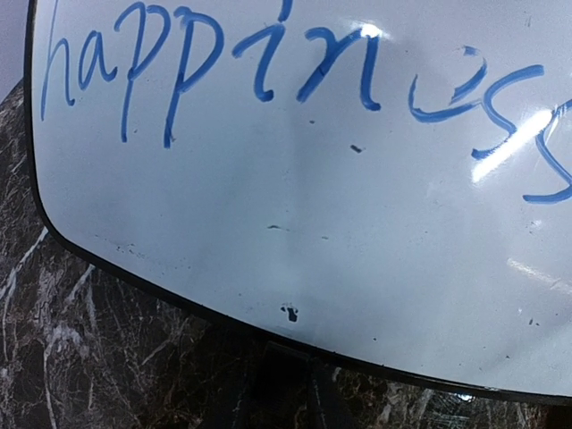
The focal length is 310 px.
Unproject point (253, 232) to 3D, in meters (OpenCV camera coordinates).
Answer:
(-0.006, 0.005, 0.080)

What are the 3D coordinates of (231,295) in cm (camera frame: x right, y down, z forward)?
(-1.4, 2.4, 9.1)

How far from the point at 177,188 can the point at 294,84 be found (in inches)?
1.63

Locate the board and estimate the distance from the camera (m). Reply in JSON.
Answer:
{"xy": [294, 206], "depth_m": 0.075}

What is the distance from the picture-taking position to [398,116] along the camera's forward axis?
61mm

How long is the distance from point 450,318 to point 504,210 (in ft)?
0.11

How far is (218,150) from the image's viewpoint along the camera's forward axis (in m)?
0.07

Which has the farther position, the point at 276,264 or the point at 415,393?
the point at 415,393

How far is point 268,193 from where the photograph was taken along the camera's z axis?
0.07m

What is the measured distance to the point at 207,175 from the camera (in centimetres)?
7.7

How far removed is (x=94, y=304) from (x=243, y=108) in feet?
0.38

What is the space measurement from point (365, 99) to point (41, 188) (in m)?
0.12

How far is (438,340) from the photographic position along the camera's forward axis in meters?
0.08

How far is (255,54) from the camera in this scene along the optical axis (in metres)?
0.06

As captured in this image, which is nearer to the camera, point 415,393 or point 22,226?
point 415,393

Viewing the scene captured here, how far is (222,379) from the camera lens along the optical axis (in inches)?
4.29

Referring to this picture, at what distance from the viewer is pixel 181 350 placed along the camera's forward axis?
114mm

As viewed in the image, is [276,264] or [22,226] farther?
[22,226]
